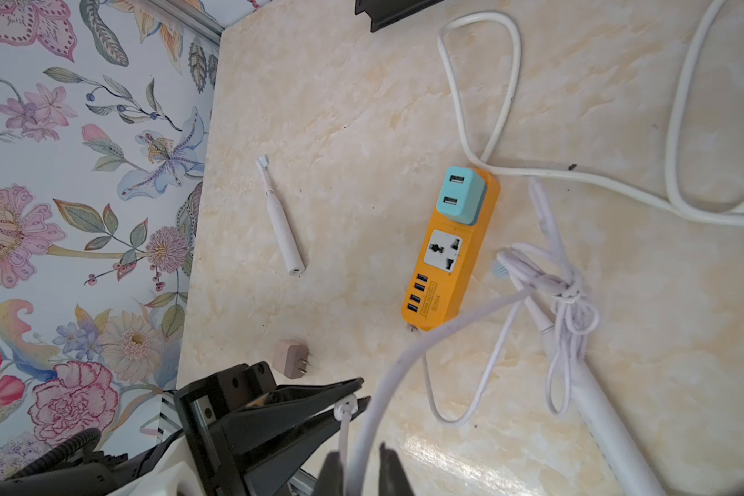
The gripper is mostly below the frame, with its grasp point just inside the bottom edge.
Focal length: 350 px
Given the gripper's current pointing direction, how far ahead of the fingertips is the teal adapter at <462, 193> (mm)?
238 millimeters.
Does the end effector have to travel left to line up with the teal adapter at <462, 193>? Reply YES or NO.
NO.
